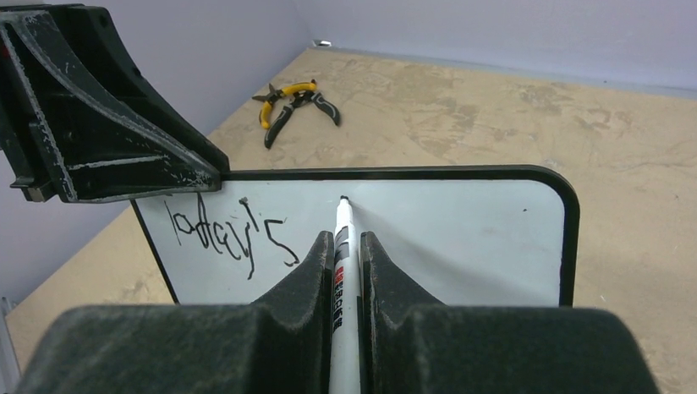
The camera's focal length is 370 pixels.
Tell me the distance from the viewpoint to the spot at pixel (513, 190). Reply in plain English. In this image, the depth of the spot at pixel (513, 190) is roughly 16.1 cm.
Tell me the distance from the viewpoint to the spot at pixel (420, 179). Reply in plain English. In this image, the depth of the spot at pixel (420, 179) is roughly 17.7 cm.
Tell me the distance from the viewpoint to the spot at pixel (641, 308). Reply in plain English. In this image, the depth of the spot at pixel (641, 308) is roughly 28.8 cm.
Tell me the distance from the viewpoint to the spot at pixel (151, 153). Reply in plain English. In this image, the depth of the spot at pixel (151, 153) is roughly 21.5 cm.
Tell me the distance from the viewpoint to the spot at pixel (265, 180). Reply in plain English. In this image, the depth of the spot at pixel (265, 180) is roughly 21.8 cm.
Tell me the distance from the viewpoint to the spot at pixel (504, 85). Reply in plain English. In this image, the depth of the spot at pixel (504, 85) is roughly 50.9 cm.
